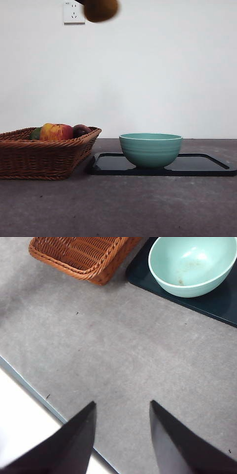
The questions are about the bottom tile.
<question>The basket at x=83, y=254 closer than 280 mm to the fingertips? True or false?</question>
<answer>False.</answer>
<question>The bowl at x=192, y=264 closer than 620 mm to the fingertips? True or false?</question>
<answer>True.</answer>
